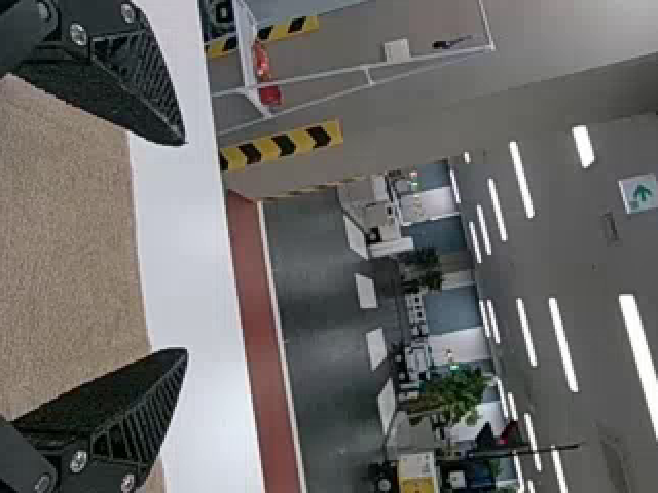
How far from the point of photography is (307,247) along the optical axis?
15.053 ft

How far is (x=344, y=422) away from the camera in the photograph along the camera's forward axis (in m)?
4.524

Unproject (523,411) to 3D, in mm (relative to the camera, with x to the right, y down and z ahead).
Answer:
(4220, 3592, 9397)

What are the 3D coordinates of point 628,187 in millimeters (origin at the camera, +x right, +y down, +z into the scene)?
(1937, -380, 2747)

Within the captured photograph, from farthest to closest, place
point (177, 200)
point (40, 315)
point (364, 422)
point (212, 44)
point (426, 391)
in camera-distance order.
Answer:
point (426, 391)
point (364, 422)
point (212, 44)
point (177, 200)
point (40, 315)

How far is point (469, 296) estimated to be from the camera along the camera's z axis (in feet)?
34.355

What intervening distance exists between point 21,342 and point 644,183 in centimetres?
332.7

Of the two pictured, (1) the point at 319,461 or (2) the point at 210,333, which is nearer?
(2) the point at 210,333

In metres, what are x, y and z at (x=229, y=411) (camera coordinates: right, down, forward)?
(-0.126, 0.210, 0.576)

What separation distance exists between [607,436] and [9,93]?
5973 mm

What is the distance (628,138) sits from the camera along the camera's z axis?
3082 mm

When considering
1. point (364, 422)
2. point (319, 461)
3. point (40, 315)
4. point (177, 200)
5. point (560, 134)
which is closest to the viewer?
point (40, 315)

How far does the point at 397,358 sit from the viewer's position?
31.076 ft

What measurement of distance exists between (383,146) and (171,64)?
2007mm

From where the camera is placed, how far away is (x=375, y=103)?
224.3 cm

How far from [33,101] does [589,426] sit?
6702mm

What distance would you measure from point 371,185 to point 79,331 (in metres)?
7.340

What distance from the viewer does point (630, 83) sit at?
219.8 centimetres

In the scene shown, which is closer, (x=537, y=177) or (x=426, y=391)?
(x=537, y=177)

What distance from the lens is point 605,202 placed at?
145.57 inches

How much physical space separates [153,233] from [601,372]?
5.400m

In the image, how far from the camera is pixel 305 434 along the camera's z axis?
339.4cm
